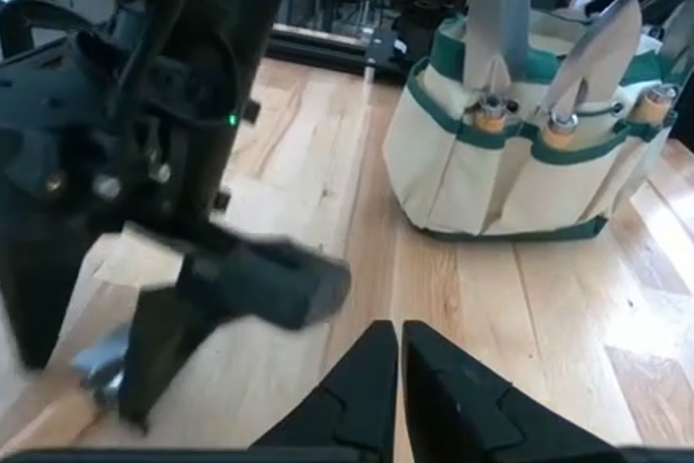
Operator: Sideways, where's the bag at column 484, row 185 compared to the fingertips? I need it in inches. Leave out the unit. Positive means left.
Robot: -3.0
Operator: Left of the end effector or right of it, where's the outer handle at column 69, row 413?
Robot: left
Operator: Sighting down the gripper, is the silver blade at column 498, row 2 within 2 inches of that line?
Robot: No.
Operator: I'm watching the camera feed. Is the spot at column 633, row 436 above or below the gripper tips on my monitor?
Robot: Below.
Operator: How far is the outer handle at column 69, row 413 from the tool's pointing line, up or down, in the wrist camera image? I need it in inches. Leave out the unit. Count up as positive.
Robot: -3.5
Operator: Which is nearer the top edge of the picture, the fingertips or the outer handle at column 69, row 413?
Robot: The fingertips.
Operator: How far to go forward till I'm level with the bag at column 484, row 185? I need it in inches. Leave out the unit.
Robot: 9.8
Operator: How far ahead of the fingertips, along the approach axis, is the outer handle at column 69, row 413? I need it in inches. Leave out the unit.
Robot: 3.8
